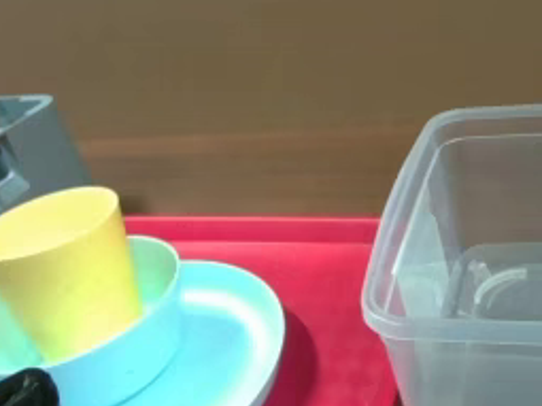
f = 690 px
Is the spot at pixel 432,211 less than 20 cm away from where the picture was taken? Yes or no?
no
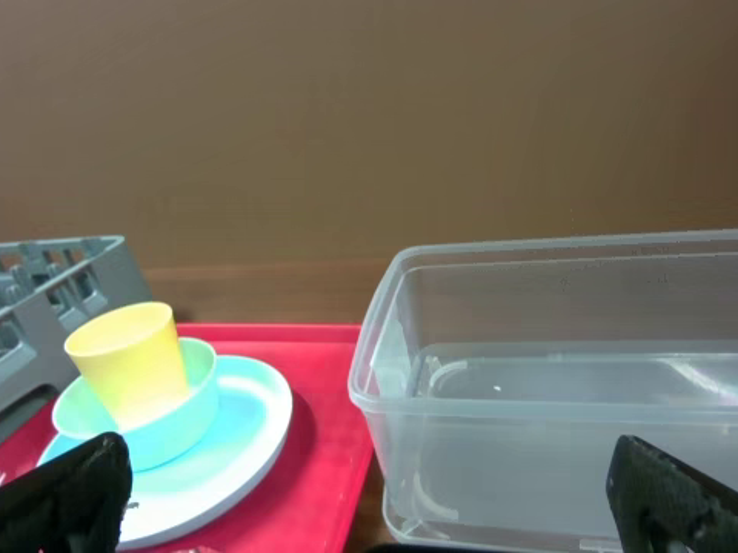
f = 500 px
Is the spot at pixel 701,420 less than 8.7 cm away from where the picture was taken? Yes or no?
no
